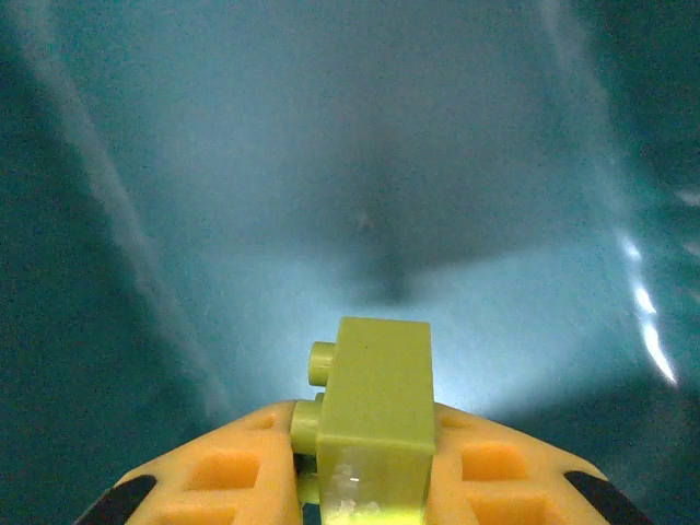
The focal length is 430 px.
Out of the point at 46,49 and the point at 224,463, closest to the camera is the point at 224,463.
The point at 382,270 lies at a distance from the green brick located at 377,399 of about 0.062 meters.
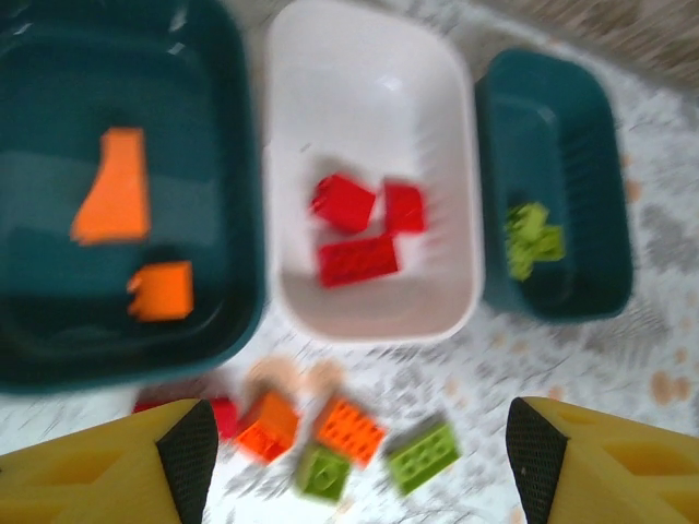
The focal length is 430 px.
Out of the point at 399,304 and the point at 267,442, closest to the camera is the point at 267,442.
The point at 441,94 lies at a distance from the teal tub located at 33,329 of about 0.339 meters.
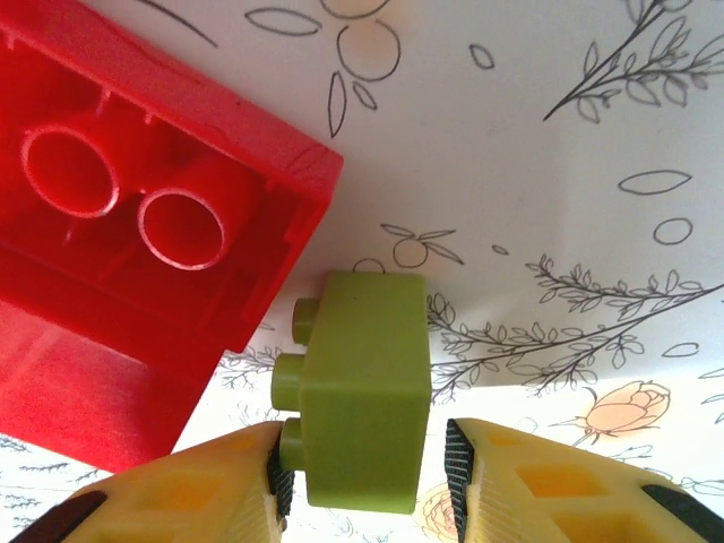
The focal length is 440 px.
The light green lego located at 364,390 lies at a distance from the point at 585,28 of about 0.062 meters.
